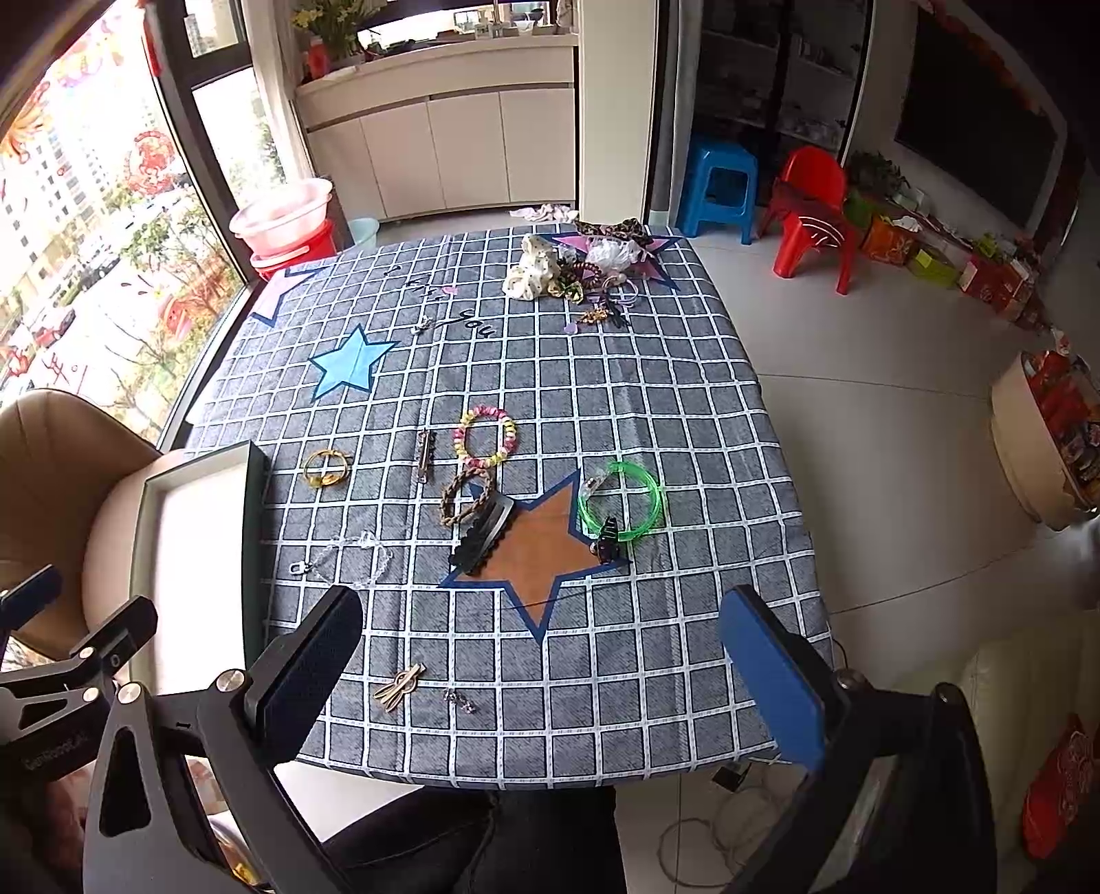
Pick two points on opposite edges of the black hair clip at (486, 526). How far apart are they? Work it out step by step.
Actual size ≈ 8.1 cm
Endpoints: (460, 570), (506, 496)
Size in pixels = √((506 - 460)² + (570 - 496)²) = 87 px
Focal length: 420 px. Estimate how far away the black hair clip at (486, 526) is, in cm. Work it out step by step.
Distance = focal length × actual size / size in pixels = 420 × 8.1 / 87 = 39.1 cm
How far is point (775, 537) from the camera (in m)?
0.362
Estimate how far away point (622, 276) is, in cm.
53.6
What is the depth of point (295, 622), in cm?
34.2
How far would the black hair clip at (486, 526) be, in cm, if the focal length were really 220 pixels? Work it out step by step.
Distance = focal length × actual size / size in pixels = 220 × 8.1 / 87 = 20.5 cm
